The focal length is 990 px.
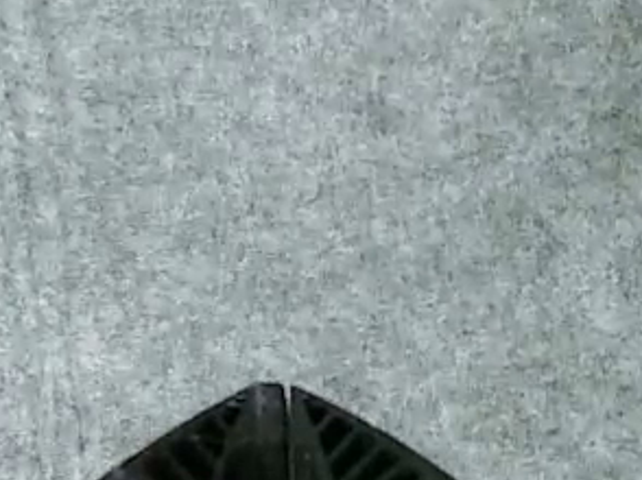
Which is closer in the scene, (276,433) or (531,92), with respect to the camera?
(276,433)

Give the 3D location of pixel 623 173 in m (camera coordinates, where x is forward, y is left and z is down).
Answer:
(0.243, -0.074, -0.016)

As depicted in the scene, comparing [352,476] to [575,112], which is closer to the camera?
[352,476]

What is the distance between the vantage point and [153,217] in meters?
0.25

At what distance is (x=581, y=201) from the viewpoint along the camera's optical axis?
0.802ft

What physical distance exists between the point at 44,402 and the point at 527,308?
125mm

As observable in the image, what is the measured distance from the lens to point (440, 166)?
0.25m

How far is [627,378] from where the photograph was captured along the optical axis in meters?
0.24

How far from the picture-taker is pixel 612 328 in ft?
0.80

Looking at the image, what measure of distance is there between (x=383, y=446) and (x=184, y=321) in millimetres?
141

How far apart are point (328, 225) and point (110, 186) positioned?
5.7cm

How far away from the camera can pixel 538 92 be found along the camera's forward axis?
0.24m

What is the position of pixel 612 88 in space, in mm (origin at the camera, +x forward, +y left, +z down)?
(243, -71, -37)

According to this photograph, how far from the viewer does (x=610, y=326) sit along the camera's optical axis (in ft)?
0.80

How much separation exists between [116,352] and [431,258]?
0.275ft

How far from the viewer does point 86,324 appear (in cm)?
25.4

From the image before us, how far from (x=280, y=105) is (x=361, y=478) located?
14.8 cm

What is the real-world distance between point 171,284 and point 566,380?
102 millimetres

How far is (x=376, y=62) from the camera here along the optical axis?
24.7 centimetres

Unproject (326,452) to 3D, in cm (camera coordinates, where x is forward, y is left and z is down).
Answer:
(12.4, -0.1, 2.7)

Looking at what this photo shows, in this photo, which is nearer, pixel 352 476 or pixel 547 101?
pixel 352 476
